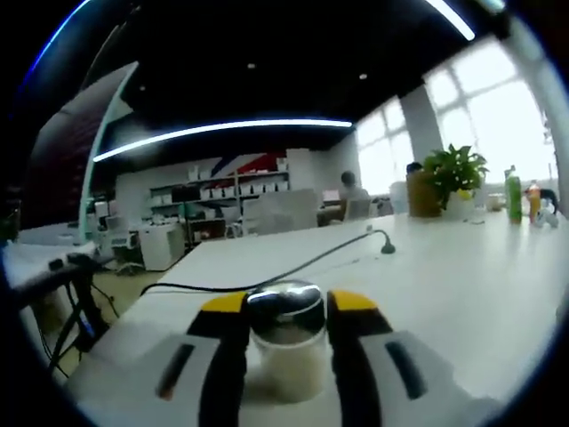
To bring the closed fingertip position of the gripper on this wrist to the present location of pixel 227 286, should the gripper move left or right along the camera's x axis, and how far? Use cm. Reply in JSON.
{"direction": "left", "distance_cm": 11.7}

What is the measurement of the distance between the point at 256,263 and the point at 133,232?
10.404ft

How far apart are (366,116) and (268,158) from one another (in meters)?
2.905

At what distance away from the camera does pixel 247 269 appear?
0.409m

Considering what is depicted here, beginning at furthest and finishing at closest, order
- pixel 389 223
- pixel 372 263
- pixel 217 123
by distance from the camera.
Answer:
1. pixel 217 123
2. pixel 389 223
3. pixel 372 263

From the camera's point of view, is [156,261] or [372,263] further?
[156,261]

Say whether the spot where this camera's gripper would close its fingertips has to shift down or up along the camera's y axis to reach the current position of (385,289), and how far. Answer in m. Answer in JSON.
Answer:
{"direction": "down", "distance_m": 0.068}

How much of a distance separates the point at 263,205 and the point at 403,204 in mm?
1025

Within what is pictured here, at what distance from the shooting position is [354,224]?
0.965 metres

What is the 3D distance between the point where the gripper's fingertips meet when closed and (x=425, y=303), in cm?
19.3

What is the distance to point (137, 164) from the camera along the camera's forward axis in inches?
155.59

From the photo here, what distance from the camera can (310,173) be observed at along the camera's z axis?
17.393ft

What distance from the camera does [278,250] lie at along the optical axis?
58.0 centimetres

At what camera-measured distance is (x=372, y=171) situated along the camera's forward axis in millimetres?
3764

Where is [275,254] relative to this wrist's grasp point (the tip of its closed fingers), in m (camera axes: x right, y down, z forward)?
(-0.041, 0.077, 0.404)

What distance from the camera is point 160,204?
14.026 ft

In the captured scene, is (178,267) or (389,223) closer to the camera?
(178,267)

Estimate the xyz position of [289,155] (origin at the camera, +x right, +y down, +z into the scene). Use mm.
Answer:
(-18, -1616, 5217)

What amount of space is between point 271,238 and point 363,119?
408.4 centimetres

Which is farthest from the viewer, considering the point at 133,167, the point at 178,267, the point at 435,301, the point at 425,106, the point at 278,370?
the point at 133,167

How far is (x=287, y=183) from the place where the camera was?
201.63 inches

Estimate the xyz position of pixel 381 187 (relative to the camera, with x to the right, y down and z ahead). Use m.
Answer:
(1.914, -0.496, 3.517)

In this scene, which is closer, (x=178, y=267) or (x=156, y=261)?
(x=178, y=267)

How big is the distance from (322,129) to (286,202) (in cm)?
404.7

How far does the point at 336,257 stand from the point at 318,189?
16.461 ft

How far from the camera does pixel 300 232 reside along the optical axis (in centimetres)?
89.6

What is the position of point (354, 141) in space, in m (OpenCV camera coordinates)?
(1.616, -1.738, 4.248)
